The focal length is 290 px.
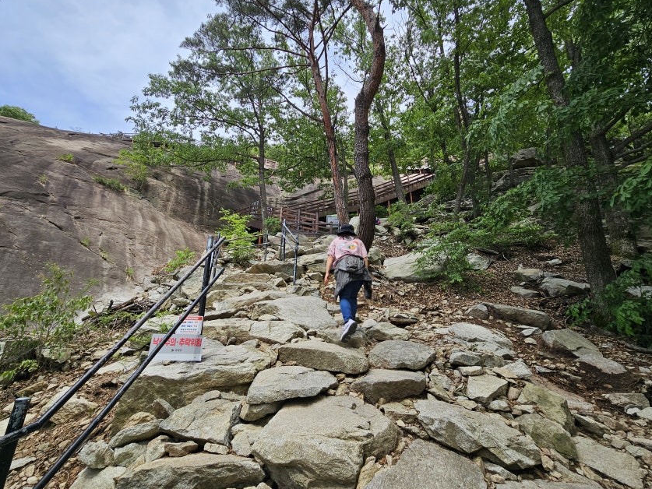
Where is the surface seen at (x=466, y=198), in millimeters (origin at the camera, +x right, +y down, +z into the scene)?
(6455, -2187, 13931)

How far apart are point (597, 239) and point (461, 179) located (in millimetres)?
4713

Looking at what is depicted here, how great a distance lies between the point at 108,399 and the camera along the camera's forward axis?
323 centimetres

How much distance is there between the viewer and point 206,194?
63.0 ft

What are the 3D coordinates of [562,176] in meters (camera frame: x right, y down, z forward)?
(3.81, -1.11, 4.91)

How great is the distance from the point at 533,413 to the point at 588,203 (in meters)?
4.43

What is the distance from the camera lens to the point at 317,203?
65.6 feet

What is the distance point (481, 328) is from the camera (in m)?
4.33

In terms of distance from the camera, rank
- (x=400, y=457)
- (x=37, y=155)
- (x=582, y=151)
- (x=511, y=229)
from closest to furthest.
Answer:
(x=400, y=457) → (x=582, y=151) → (x=511, y=229) → (x=37, y=155)

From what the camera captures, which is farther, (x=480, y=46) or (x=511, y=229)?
(x=480, y=46)

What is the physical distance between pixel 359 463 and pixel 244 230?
327 inches

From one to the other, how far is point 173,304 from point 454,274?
18.4 feet

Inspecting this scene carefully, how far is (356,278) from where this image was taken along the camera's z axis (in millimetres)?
3977

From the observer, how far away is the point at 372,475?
2089mm

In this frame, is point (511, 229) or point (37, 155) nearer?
point (511, 229)

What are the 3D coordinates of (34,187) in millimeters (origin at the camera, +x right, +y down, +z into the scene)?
(-10486, -2069, 10013)

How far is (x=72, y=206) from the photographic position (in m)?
10.4

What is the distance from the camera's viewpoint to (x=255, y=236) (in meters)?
7.28

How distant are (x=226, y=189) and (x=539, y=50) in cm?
1839

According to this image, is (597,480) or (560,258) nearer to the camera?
(597,480)

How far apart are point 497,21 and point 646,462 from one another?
32.0 feet

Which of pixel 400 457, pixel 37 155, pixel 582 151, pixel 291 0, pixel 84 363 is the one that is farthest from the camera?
pixel 37 155

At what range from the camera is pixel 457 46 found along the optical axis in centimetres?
855
